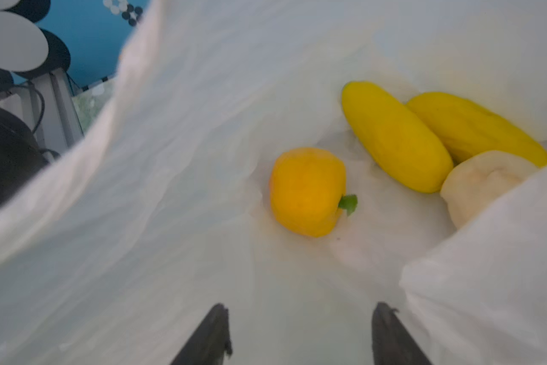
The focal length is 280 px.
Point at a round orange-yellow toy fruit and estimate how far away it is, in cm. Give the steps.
Position in the image: (308, 192)
Edges: (298, 234), (315, 148)
Size in the image = sqrt((315 - 298)**2 + (234 - 148)**2) = 88 px
Real size ~ 6.6 cm
Depth = focal length * real size / size in the image = 280 * 6.6 / 88 = 21.0 cm
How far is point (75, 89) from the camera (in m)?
0.438
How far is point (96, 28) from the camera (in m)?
0.439
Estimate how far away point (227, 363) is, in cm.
19.3
